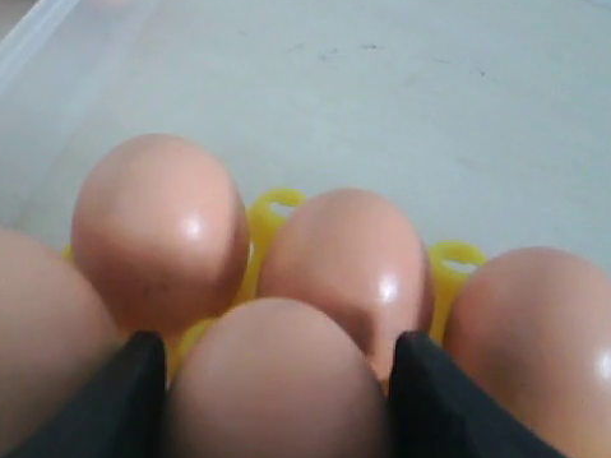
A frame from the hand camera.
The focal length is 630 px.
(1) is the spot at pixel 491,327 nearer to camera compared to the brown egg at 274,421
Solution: no
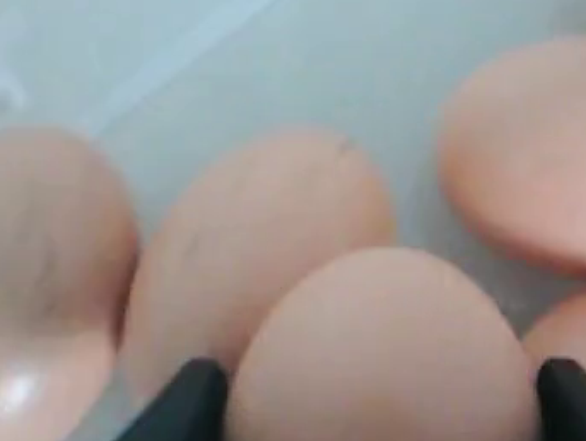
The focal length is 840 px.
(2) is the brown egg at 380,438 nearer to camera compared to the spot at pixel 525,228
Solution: yes
